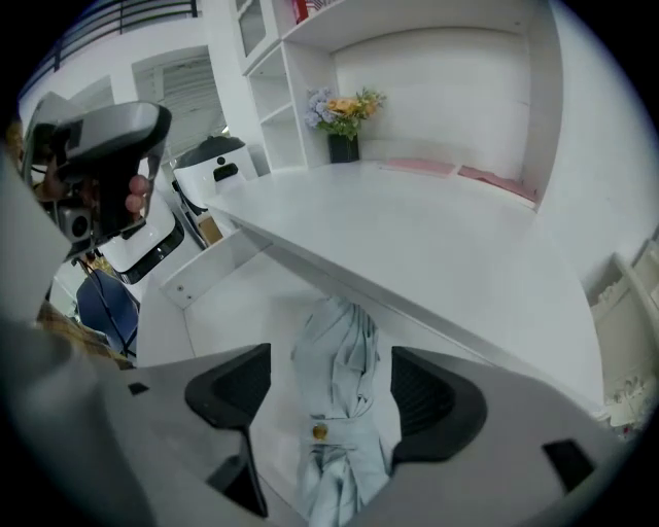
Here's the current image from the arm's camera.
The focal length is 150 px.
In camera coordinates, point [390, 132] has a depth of 44.1 cm.
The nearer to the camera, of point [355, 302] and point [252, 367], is point [252, 367].
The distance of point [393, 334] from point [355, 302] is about 7.7 cm.
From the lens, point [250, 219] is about 22.6 cm away.
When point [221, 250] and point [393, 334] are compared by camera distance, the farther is point [221, 250].
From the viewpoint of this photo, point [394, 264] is 11.8 cm away.
